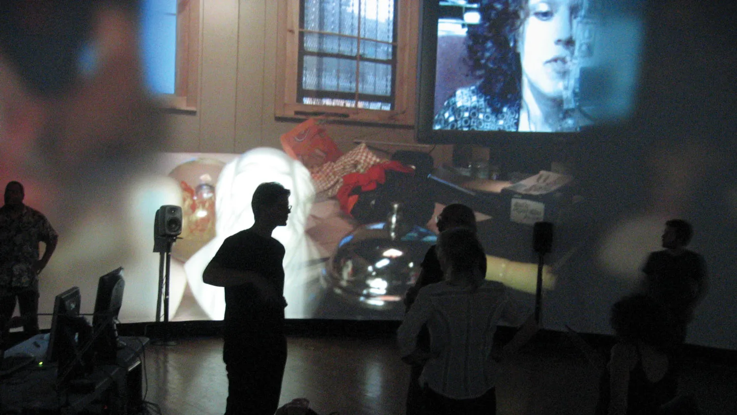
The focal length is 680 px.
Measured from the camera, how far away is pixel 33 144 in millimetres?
5773

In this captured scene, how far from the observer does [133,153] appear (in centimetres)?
616

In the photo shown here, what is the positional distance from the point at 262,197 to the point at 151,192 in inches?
157

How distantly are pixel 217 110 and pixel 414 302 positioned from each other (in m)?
4.72

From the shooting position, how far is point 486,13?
6715 millimetres

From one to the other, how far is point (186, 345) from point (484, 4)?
14.2 ft

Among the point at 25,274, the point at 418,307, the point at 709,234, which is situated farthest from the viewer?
the point at 709,234

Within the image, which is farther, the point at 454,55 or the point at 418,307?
the point at 454,55

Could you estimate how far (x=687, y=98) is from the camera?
20.9 ft

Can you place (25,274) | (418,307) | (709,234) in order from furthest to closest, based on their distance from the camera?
(709,234), (25,274), (418,307)

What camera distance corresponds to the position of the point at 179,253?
21.2 ft

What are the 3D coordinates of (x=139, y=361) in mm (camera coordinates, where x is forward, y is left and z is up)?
(3416, 1144, -768)

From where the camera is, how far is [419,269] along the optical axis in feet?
21.6

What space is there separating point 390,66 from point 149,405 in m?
4.02

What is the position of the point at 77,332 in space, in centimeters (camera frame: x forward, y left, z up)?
(282, 120, -51)

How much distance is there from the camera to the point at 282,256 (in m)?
2.69

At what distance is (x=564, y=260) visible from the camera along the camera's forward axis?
21.9 feet

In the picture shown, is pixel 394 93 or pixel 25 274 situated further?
pixel 394 93

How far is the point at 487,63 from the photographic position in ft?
22.0

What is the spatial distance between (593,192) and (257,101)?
337 centimetres

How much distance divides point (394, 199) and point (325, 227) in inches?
29.5

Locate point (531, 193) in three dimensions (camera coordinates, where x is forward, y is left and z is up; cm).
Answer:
(670, -160, 13)
